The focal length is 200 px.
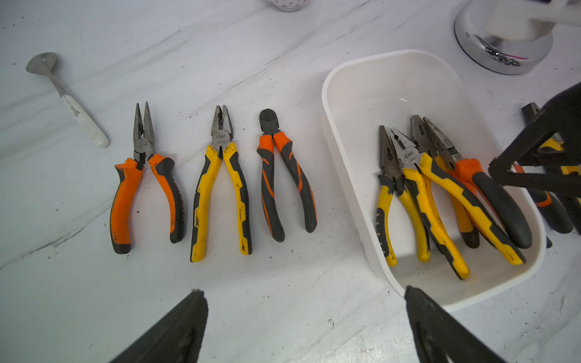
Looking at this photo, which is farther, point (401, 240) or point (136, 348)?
point (401, 240)

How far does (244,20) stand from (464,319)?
464 millimetres

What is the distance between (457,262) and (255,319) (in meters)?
0.205

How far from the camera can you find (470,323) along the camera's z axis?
0.218m

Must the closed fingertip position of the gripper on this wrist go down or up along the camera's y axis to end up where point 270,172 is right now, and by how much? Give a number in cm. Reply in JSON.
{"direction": "up", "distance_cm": 6.0}

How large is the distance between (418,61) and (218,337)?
0.358 metres

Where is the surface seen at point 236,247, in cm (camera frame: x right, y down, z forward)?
(-7.0, 6.7, 22.3)

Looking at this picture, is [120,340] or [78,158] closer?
[120,340]

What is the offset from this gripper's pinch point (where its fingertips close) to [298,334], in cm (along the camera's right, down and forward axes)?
(-0.3, 9.3, 11.0)

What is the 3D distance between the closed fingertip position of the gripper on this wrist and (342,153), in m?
0.128

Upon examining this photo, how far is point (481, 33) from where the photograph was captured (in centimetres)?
31.0

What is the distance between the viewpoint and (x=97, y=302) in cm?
20.1

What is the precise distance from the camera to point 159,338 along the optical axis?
0.218ft

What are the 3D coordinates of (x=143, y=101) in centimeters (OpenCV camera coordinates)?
(-20.4, -9.8, 26.3)

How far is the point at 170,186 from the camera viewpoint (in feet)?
0.727

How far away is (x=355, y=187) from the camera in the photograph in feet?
0.602

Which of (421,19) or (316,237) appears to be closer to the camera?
(316,237)

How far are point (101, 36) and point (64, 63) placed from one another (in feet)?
0.191

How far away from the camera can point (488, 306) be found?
22.4 cm

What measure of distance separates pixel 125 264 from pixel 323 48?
0.357 metres

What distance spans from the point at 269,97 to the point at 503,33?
347mm

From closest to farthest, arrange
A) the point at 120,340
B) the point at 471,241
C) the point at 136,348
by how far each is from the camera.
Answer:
the point at 136,348 → the point at 120,340 → the point at 471,241

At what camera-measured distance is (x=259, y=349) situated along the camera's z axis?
0.199 metres

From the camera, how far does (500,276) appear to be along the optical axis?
0.598 feet

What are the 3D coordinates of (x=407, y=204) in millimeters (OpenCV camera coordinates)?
(125, 25, 239)

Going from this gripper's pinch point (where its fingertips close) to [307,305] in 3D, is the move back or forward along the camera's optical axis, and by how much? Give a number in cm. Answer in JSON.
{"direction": "forward", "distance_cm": 11.7}

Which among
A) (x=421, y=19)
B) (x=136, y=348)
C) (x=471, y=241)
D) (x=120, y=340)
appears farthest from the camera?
(x=421, y=19)
